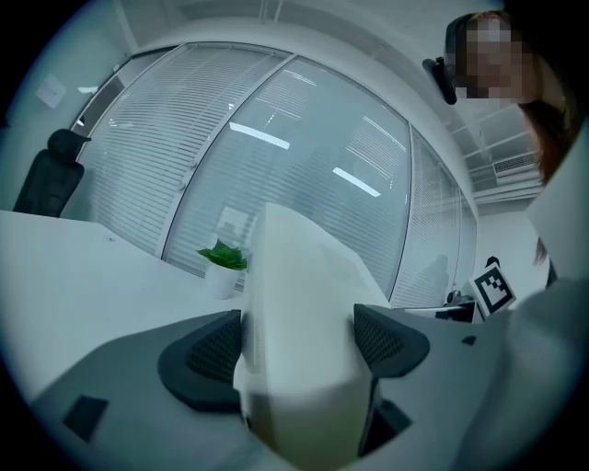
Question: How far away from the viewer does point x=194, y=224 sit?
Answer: approximately 17 inches

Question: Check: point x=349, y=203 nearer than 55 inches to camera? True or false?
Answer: true

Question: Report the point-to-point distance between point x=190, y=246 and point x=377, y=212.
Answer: approximately 32 inches

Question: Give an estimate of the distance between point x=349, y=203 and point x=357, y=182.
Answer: approximately 5 inches

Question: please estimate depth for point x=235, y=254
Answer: approximately 13 inches

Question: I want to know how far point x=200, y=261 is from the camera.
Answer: approximately 17 inches

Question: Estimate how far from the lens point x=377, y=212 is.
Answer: approximately 25 inches

